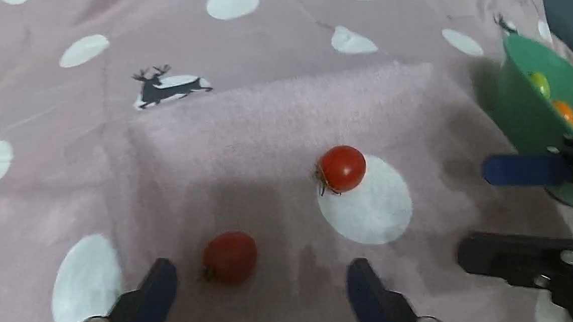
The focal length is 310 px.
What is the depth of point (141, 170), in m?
0.183
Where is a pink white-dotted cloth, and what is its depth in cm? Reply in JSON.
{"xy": [140, 79], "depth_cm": 27.7}
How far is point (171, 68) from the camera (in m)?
0.288
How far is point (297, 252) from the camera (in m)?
0.181
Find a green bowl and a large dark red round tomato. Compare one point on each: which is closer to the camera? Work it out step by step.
Green bowl: pixel (518, 100), depth ≈ 19.3 cm
Large dark red round tomato: pixel (230, 254), depth ≈ 15.7 cm
Compare the depths: 15.7 < 19.3
Closer: large dark red round tomato
